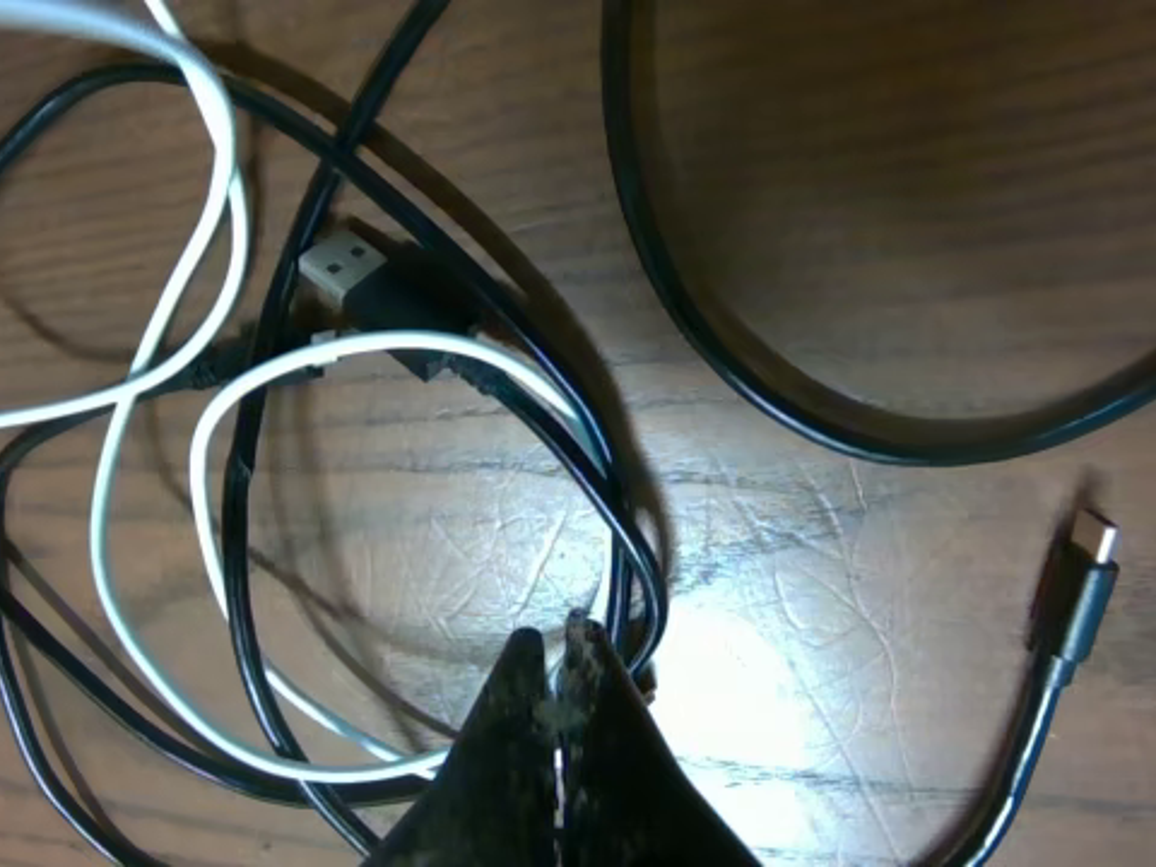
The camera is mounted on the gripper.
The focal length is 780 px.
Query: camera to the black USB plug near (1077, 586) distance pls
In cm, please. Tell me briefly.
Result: The black USB plug near (1077, 586) sits about 13.2 cm away.
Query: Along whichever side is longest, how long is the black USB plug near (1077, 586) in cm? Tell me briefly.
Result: It comes to about 2.6 cm.
